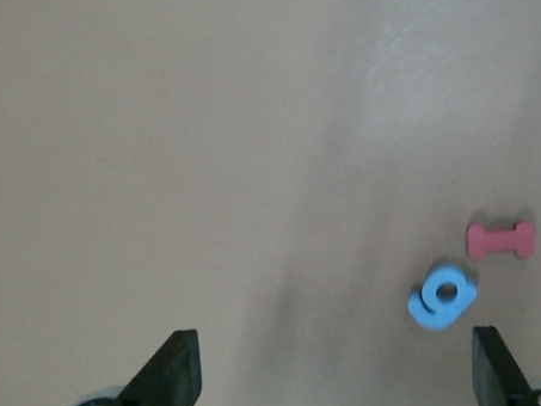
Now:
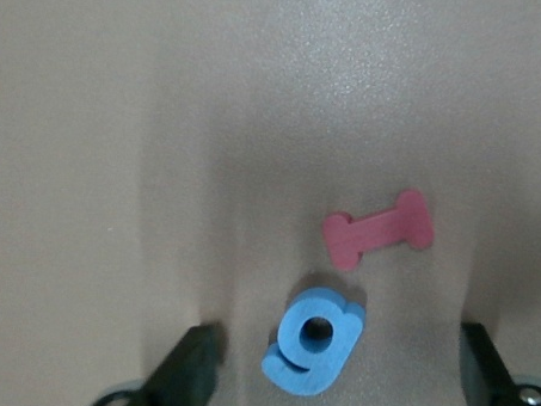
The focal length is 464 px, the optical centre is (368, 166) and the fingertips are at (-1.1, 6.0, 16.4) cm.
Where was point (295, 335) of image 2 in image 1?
[433, 290]
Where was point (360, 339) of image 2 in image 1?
[473, 303]
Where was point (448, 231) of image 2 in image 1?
out of view
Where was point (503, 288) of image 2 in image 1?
out of view
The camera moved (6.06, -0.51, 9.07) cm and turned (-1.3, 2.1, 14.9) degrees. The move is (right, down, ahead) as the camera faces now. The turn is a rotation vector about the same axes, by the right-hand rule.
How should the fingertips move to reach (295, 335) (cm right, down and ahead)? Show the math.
In image 1: (433, 290)
Lens distortion: small
Without the rotation = (433, 290) rotated by (1.3, -2.1, -14.9) degrees = (444, 260)
Shift in x = 444 - 295 = 149 px
Pixels from centre = 444 - 368 = 76 px
Depth = (focal length * move right - pixels from centre * move ahead) / shift = (464 * 6.06 - 76 * 9.07) / 149 = (2811.84 - 689.32) / 149 = 2122.52 / 149 = 14.2 cm
Right of the camera = (x - centre x) * depth / focal length = (295 - 368) * 14.2 / 464 = -2.2 cm
Down from the camera = (y - centre y) * depth / focal length = (335 - 166) * 14.2 / 464 = 5.2 cm
From the fingertips = (right, down, depth) - fingertips = (-2.2, 5.2, 14.2) - (-1.1, 6.0, 16.4) = (-1.1, -0.8, -2.2) cm
If I closed now, would that point be between the fingertips? maybe
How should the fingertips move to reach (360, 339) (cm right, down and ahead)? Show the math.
In image 1: (473, 303)
Lens distortion: small
Without the rotation = (473, 303) rotated by (1.3, -2.1, -14.9) degrees = (485, 262)
Shift in x = 485 - 360 = 125 px
Pixels from centre = 485 - 368 = 117 px
Depth = (focal length * move right - pixels from centre * move ahead) / shift = (464 * 6.06 - 117 * 9.07) / 125 = (2811.84 - 1061.19) / 125 = 1750.65 / 125 = 14.0 cm
Right of the camera = (x - centre x) * depth / focal length = (360 - 368) * 14.0 / 464 = -0.2 cm
Down from the camera = (y - centre y) * depth / focal length = (339 - 166) * 14.0 / 464 = 5.2 cm
From the fingertips = (right, down, depth) - fingertips = (-0.2, 5.2, 14.0) - (-1.1, 6.0, 16.4) = (0.9, -0.8, -2.4) cm
If I closed now, would that point be between the fingertips? yes
